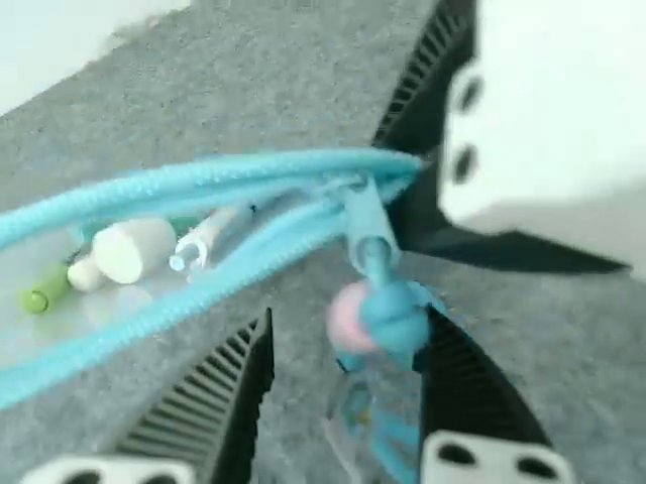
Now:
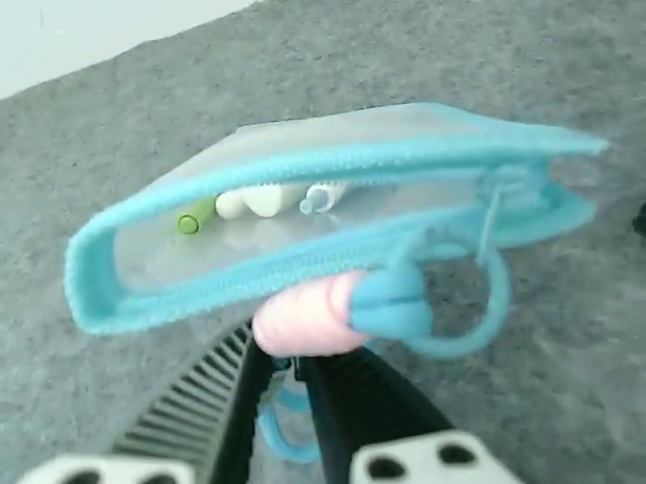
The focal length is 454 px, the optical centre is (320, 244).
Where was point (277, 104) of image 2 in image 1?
[128, 159]
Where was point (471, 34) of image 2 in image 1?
[294, 58]
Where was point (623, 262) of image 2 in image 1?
hidden
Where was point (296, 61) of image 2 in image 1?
[139, 112]
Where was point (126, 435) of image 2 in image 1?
on the gripper
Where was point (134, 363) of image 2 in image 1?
[32, 453]
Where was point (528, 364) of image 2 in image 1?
hidden
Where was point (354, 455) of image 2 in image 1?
on the gripper
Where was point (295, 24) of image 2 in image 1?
[132, 77]
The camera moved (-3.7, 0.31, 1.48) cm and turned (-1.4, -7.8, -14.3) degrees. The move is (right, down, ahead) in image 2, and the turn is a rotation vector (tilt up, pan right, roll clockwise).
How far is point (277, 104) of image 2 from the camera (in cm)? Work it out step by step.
Same point in image 1: (128, 159)
Lens distortion: small
Without the rotation = (128, 159) rotated by (1.4, 7.8, 14.3) degrees = (223, 116)
Shift in x = 223 − 277 = -54 px
Pixels from centre = 223 − 320 = -97 px
Depth = (focal length × move right − pixels from centre × move ahead) / shift = (454 × (-3.7) − (-97) × 1.48) / (-54) = (-1679.8 − (-143.56)) / (-54) = -1536.24 / (-54) = 28.4 cm
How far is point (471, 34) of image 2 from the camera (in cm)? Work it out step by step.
Same point in image 1: (294, 58)
Lens distortion: small
Without the rotation = (294, 58) rotated by (1.4, 7.8, 14.3) degrees = (404, 50)
Shift in x = 404 − 471 = -67 px
Pixels from centre = 404 − 320 = 84 px
Depth = (focal length × move right − pixels from centre × move ahead) / shift = (454 × (-3.7) − 84 × 1.48) / (-67) = (-1679.8 − 124.32) / (-67) = -1804.12 / (-67) = 26.9 cm
